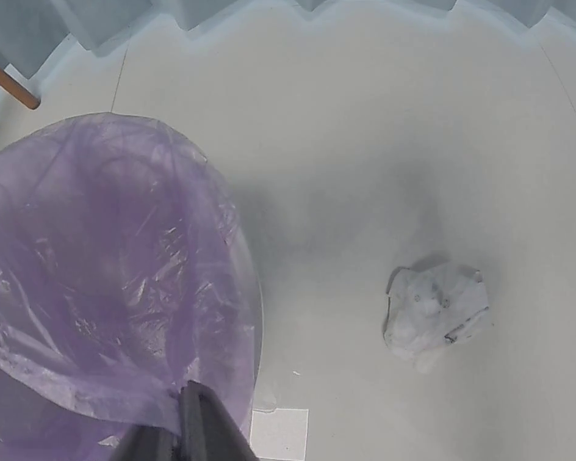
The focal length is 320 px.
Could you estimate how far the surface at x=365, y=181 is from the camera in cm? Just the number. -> 41.6
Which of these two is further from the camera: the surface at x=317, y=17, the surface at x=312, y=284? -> surface at x=317, y=17
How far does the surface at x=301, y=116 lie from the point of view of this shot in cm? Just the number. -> 44.8
